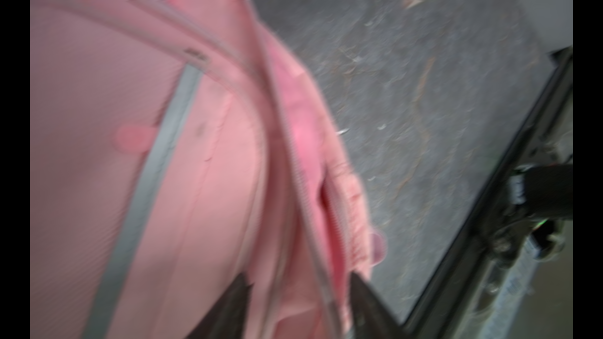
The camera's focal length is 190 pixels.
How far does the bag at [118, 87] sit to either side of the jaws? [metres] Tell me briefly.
From here, 0.090 m to the left.

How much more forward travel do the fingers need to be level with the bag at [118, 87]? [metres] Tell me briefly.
The bag at [118, 87] is 0.043 m ahead.

